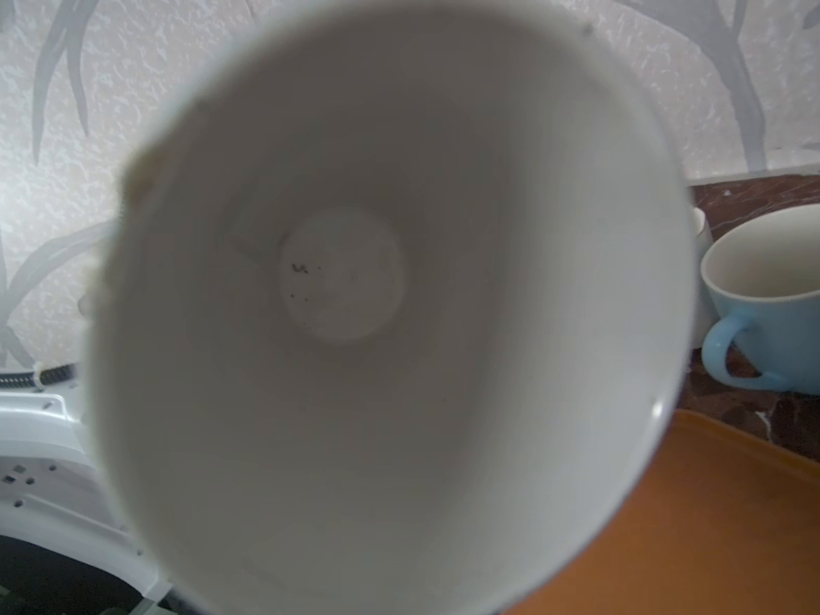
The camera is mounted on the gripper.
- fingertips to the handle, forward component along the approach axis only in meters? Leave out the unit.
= 0.131
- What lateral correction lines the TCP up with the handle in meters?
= right: 0.208
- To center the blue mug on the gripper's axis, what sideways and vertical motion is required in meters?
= right: 0.289, then up: 0.000
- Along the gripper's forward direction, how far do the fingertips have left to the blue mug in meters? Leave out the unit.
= 0.173
